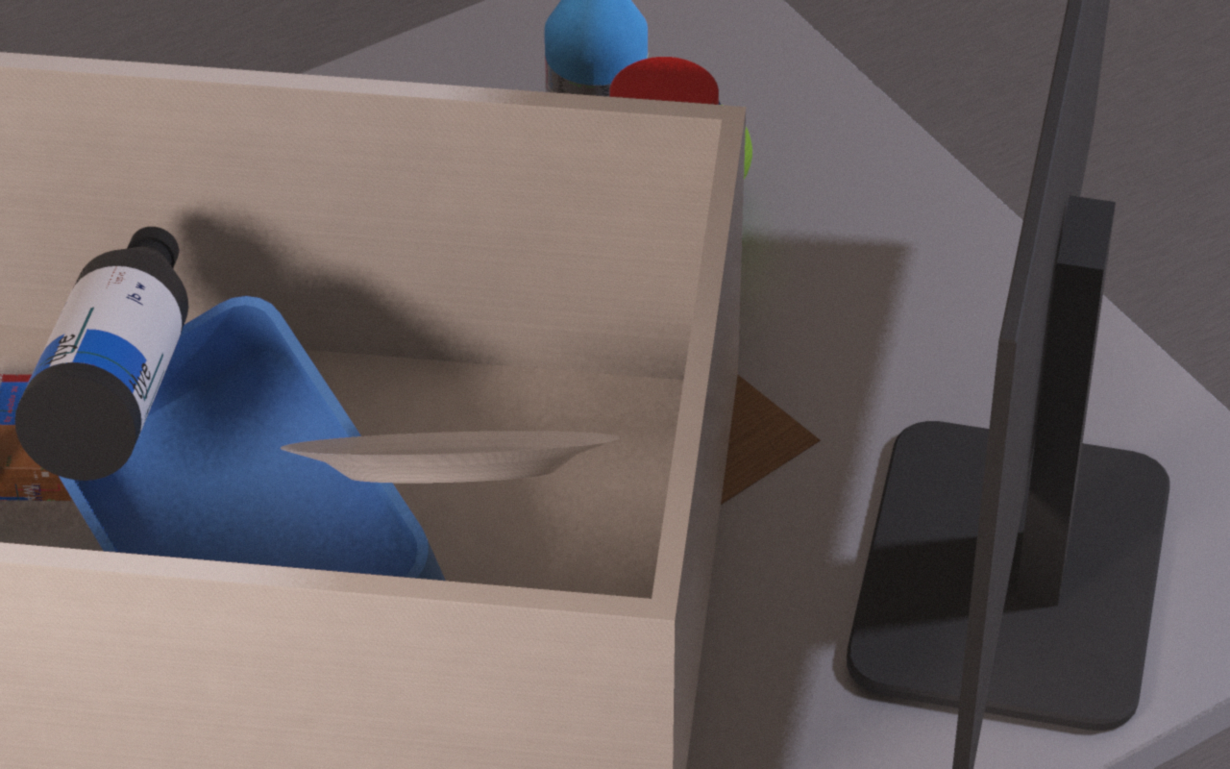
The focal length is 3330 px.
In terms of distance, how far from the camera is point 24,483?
201.4 cm

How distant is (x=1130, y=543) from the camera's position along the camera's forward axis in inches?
78.29

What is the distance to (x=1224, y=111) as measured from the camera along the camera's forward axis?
11.076ft

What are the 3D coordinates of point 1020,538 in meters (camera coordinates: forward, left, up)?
(1.992, -0.242, -0.092)

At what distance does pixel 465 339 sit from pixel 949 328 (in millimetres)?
311

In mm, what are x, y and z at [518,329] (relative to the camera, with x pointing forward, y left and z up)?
(2083, 60, 35)

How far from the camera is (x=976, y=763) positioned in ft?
6.180

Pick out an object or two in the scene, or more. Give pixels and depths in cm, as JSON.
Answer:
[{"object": "monitor", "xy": [1059, 554], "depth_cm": 192.3}, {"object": "plate", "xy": [451, 462], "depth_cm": 175.7}]

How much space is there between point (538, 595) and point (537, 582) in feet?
0.970

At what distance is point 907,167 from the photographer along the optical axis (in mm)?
2244

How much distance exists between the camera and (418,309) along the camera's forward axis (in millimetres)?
2081

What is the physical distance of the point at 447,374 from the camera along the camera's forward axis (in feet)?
6.896

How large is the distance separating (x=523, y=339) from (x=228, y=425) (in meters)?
0.207

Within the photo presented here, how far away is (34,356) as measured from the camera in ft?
6.939

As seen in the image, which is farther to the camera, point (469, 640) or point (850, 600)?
point (850, 600)

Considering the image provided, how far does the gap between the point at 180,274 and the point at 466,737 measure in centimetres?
45.9

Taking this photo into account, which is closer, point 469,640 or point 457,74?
point 469,640

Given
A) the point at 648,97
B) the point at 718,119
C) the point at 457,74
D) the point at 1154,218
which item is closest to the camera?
the point at 718,119
